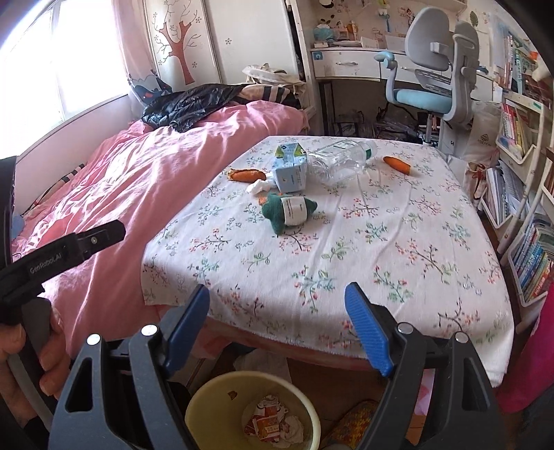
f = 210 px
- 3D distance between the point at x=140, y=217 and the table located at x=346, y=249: 33.2 centimeters.
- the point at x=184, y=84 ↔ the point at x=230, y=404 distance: 193.6 centimeters.
